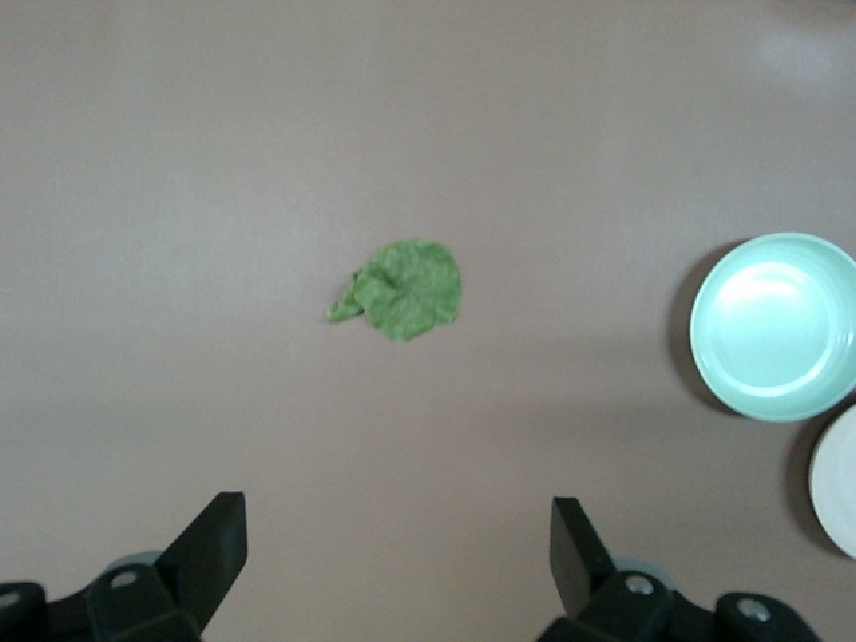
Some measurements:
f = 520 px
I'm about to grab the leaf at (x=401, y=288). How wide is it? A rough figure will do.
~0.12 m
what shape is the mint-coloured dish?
round
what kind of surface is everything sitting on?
A plain, smooth greyish-beige surface with a slight sheen.
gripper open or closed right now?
open, jaws wide apart
